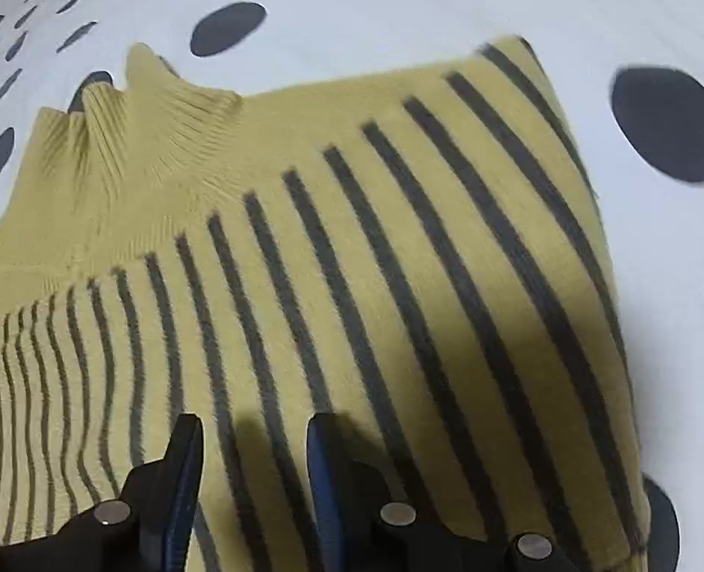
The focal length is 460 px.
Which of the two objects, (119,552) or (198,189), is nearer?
(119,552)

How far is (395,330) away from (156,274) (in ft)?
0.348

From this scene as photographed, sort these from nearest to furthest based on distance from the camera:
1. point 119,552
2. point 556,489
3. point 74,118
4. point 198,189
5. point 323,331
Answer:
point 119,552 → point 556,489 → point 323,331 → point 198,189 → point 74,118

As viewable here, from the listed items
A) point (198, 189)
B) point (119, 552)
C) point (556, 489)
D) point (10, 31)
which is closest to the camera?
point (119, 552)

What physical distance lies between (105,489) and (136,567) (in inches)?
4.70

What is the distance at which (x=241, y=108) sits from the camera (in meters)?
0.223

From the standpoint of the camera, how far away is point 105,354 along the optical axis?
0.180 meters

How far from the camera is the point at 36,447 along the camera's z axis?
177 mm

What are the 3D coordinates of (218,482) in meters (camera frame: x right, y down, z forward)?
(-0.045, 0.070, 0.146)

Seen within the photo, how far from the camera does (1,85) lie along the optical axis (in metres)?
0.429

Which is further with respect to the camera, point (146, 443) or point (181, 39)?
point (181, 39)

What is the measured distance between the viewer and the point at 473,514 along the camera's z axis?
12.4cm

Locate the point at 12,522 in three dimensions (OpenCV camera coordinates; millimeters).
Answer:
(-168, 123, 164)

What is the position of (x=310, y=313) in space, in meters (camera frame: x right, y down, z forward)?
(-0.014, 0.009, 0.157)

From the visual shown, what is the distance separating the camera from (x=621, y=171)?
6.28 inches

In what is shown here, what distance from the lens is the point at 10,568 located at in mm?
51

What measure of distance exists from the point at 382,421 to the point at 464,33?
0.633 ft

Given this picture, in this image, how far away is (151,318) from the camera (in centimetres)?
17.8

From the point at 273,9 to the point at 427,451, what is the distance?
27.9 cm

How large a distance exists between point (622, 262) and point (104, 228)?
0.252m

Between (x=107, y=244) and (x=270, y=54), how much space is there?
147 mm

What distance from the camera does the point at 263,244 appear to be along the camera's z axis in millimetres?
172

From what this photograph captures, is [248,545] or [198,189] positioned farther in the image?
[198,189]
